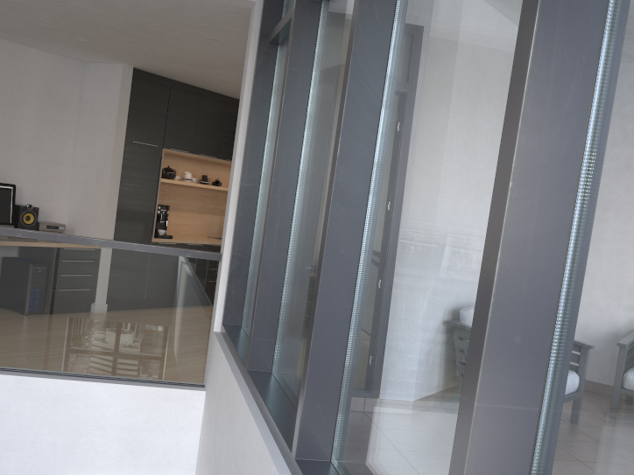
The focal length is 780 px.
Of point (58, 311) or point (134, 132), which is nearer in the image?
point (58, 311)

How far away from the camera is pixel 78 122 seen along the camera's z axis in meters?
8.64

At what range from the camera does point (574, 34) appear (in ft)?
4.28

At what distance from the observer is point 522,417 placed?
52.5 inches

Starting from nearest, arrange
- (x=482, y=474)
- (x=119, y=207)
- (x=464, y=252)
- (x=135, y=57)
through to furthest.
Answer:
(x=482, y=474)
(x=464, y=252)
(x=135, y=57)
(x=119, y=207)

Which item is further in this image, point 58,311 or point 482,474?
point 58,311

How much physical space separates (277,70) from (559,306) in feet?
12.2

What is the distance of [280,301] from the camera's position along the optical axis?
12.3 ft

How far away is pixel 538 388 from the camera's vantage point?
1.34 m

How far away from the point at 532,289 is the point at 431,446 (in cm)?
62

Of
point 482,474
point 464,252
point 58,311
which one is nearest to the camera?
point 482,474

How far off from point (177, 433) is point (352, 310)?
9.33ft

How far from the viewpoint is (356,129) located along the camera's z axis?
8.21 ft

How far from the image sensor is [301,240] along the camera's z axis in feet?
11.4

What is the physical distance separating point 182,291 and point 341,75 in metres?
2.35

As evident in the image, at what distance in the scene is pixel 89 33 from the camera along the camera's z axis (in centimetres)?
679

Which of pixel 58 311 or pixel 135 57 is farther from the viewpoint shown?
pixel 135 57

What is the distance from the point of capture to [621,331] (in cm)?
116

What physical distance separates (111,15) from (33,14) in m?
0.82

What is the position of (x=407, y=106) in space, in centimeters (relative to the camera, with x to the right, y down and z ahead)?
(26, -38, 227)

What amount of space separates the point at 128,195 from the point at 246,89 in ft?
13.3

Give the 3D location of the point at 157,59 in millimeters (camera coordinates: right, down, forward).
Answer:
(-1584, -1759, 7740)

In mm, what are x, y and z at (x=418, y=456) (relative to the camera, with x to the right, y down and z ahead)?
(243, 526, 1850)
